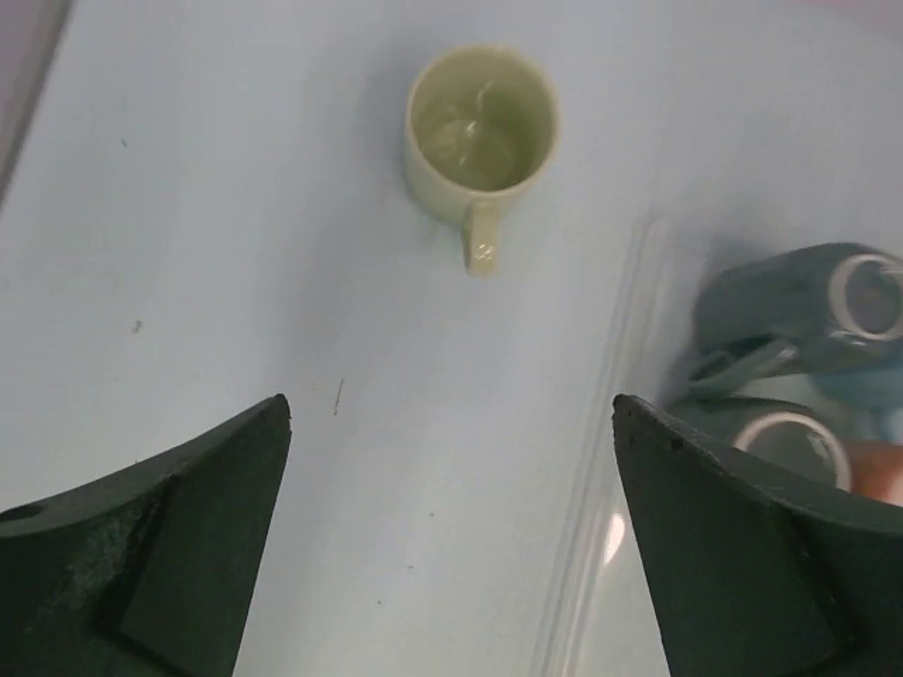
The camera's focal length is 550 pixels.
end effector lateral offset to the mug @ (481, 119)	right: 2 centimetres
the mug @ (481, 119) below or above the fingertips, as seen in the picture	above
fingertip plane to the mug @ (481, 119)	27 centimetres
